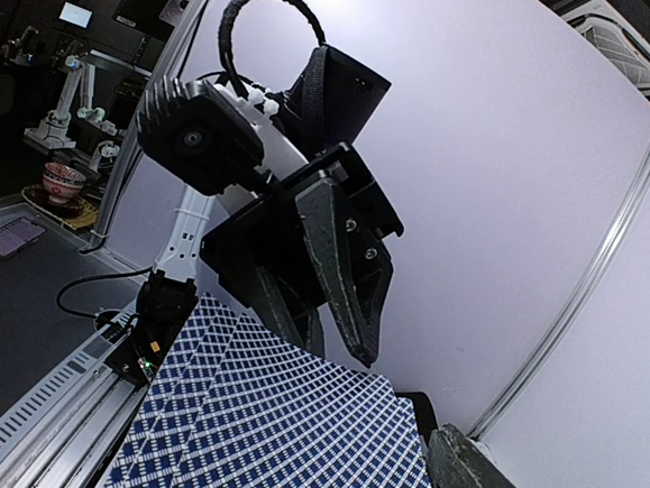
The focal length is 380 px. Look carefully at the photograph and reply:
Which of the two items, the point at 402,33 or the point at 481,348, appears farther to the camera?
the point at 481,348

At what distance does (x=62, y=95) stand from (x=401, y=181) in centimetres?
117.1

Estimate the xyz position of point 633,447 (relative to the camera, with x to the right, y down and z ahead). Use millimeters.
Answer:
(530, 345, 440)

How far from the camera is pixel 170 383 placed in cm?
7.6

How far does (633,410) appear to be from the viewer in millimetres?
483

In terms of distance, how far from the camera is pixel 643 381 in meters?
0.492

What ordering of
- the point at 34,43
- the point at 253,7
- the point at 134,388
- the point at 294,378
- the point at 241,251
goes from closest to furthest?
the point at 294,378 < the point at 241,251 < the point at 134,388 < the point at 253,7 < the point at 34,43

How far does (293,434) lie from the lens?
3.25 inches

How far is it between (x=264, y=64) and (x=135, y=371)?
57.9 cm

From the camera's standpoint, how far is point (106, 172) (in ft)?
3.559

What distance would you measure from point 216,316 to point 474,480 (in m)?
0.085

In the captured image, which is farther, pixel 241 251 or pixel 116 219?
pixel 116 219

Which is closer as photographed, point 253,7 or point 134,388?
point 134,388

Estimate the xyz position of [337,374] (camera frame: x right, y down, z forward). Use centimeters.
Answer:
(0.4, 4.2, 11.9)

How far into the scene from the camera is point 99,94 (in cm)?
108.9

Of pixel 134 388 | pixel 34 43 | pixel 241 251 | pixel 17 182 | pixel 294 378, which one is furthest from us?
pixel 34 43

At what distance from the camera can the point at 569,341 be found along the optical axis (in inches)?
29.03

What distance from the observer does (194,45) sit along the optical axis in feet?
2.143

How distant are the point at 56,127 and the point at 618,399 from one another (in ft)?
5.654

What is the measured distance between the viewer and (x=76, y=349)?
0.479 meters

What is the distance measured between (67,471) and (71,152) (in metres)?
1.159

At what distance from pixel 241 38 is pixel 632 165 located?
0.909 m

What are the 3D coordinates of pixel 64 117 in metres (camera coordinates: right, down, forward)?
(-0.911, -0.448, 1.076)
